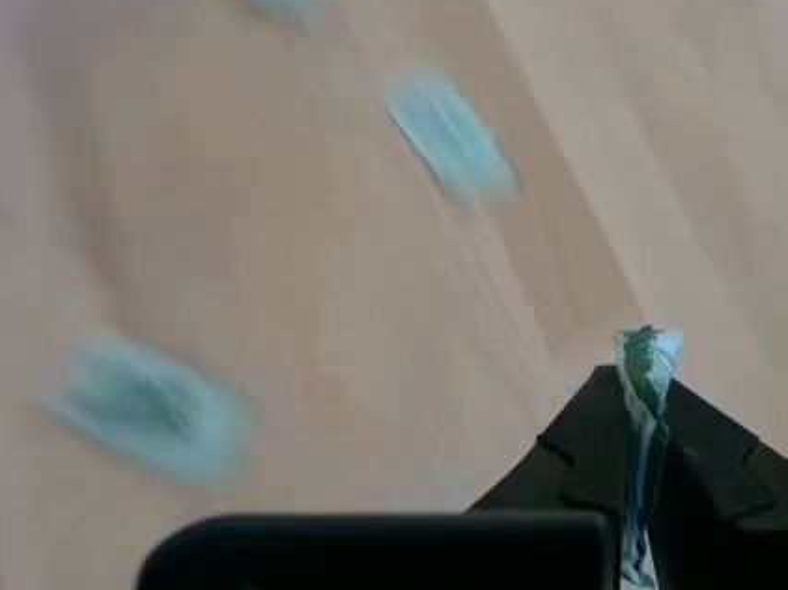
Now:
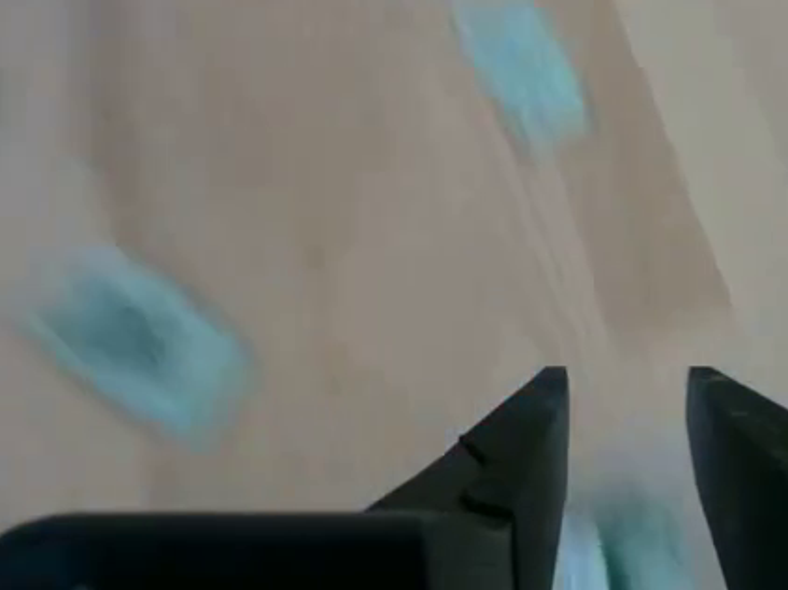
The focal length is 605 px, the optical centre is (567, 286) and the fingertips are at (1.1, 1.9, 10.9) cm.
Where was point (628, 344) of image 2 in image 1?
[565, 356]
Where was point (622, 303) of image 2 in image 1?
[556, 324]
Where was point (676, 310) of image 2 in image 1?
[601, 323]
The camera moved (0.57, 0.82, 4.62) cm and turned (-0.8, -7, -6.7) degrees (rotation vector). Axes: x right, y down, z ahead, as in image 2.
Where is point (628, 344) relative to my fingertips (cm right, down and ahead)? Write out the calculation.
In image 1: (565, 356)
Lens distortion: small
Corrected for the turn = (565, 356) rotated by (0.8, 7, 6.7) degrees = (631, 351)
Parallax in y = 351 - 344 = 7 px, too small to triangulate
Depth by eye: about 20.5 cm
Right of the camera = (x - centre x) * depth / focal length = (628 - 567) * 20.5 / 605 = 2.1 cm
Down from the camera = (y - centre y) * depth / focal length = (344 - 286) * 20.5 / 605 = 2.0 cm
Offset = (right, down, depth) - fingertips = (2.1, 2.0, 20.5) - (1.1, 1.9, 10.9) = (1.0, 0.1, 9.6) cm
If I closed now, would that point be between the fingertips? no
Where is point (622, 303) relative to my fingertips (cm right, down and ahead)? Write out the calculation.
In image 1: (556, 324)
Lens distortion: small, but the point shifts too little to triangulate reliably
Depth by eye: about 21.0 cm
Right of the camera = (x - centre x) * depth / focal length = (622 - 567) * 21.0 / 605 = 1.9 cm
Down from the camera = (y - centre y) * depth / focal length = (303 - 286) * 21.0 / 605 = 0.6 cm
Offset = (right, down, depth) - fingertips = (1.9, 0.6, 21.0) - (1.1, 1.9, 10.9) = (0.8, -1.3, 10.1) cm
If I closed now, would that point be between the fingertips? no
